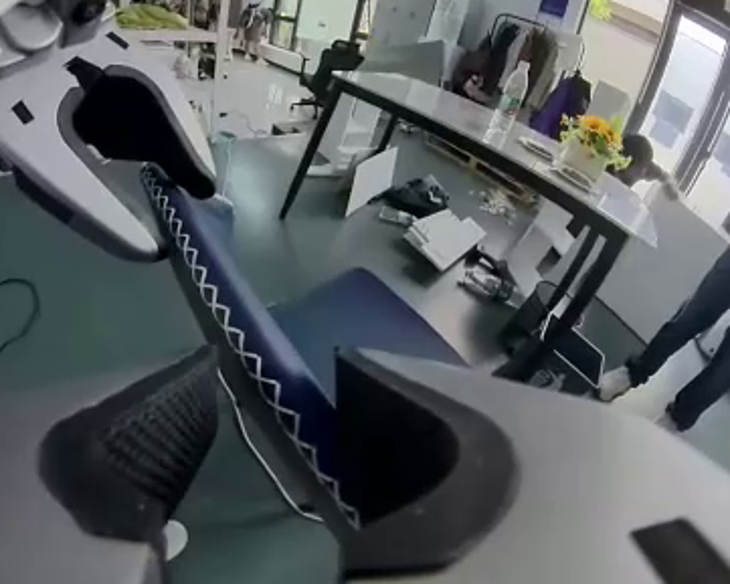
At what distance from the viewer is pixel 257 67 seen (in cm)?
435.4

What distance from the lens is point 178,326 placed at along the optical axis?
0.90 meters

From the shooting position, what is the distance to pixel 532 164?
2.406ft

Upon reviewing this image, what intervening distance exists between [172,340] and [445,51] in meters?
3.77

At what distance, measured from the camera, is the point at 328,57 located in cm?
261.8

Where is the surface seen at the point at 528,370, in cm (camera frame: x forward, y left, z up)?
(97.3, -50.5, -25.6)

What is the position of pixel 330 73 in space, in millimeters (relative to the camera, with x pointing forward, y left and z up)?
(2780, 257, 2367)

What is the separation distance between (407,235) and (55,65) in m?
1.59

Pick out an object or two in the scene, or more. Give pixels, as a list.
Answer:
- backrest (247,340)

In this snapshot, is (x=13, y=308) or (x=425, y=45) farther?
(x=425, y=45)

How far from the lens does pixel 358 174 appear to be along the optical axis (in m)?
1.45

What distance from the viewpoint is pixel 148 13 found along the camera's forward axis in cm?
88.3

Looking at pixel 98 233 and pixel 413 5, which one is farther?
pixel 413 5

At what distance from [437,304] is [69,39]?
4.758 feet

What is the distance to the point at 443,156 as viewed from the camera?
2804 mm

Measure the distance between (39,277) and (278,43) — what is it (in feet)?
21.67

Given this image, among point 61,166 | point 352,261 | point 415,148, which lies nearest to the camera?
point 61,166

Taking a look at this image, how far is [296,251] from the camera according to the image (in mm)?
1334
